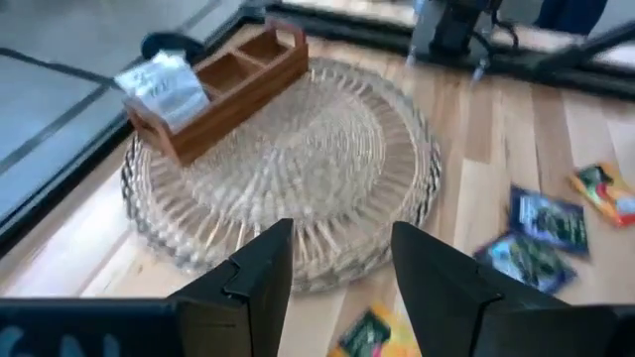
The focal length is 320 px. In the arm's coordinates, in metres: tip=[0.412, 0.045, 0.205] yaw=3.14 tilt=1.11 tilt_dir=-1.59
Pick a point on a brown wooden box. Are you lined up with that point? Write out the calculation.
Brown wooden box: pixel (248, 75)
Going straight down, the gripper lands: below the image
Gap right in the image ≈ -0.103 m
Gap up in the image ≈ 0.340 m
Image right, in the arm's axes = (cos(yaw), sin(yaw)) = (cos(3.14), sin(3.14)) = (-1.000, 0.002)
Image up, in the arm's axes = (-sin(yaw), cos(yaw)) = (-0.002, -1.000)
Move = gap right * image right + gap up * image up = -0.103 * (-1.000, 0.002) + 0.340 * (-0.002, -1.000) = (0.102, -0.340) m
Target = tip + move = (0.412, 0.045) + (0.102, -0.340) = (0.514, -0.295) m
Length of the move = sqrt(0.102^2 + (-0.340)^2) = 0.355 m
Lined up (within 0.02 m)? 0.355 >= 0.02, so no
